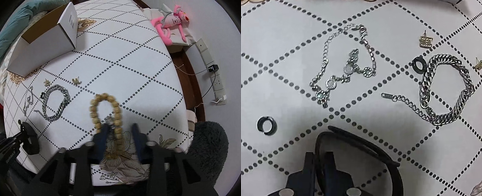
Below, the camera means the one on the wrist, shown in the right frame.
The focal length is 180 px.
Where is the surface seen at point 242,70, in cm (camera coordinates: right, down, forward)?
(-8.9, -2.3, 11.6)

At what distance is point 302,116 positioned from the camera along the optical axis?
0.123 metres

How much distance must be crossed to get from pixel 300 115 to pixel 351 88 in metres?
0.042

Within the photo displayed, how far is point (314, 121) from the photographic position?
12.5 cm

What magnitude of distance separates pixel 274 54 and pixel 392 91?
3.71 inches

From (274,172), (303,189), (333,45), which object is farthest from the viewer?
(333,45)

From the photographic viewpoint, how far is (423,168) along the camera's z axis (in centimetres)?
14.0

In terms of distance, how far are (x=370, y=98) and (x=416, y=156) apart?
0.060 meters

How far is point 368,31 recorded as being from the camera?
0.143 meters

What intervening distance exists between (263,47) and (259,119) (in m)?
0.056

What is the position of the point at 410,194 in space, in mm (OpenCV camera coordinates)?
(45, 78, 135)

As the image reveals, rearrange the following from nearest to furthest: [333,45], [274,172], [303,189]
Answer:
1. [303,189]
2. [274,172]
3. [333,45]

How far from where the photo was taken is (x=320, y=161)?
120 mm

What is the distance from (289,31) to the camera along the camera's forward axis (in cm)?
12.8

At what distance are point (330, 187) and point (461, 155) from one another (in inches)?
5.19

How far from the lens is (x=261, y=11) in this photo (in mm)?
125

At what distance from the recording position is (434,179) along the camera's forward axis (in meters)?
0.142

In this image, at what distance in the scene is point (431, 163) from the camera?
14.2 centimetres

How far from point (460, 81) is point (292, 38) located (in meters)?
0.154

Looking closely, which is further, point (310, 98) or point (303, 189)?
point (310, 98)

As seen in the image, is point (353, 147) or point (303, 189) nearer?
point (303, 189)

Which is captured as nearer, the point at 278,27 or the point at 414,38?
the point at 278,27

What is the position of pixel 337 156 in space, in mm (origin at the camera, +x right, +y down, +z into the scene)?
(-16, 42, 126)
